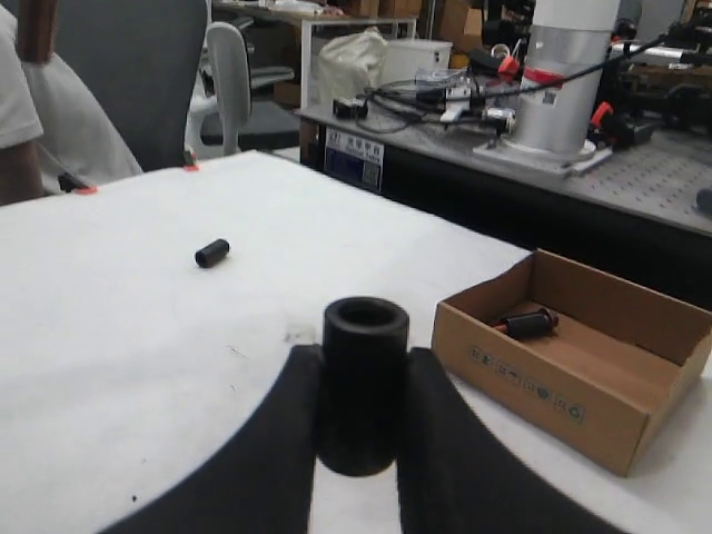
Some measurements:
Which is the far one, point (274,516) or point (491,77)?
point (491,77)
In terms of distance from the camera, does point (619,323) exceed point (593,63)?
no
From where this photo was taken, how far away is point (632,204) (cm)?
58.6 cm
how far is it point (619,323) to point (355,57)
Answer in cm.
307.0 cm
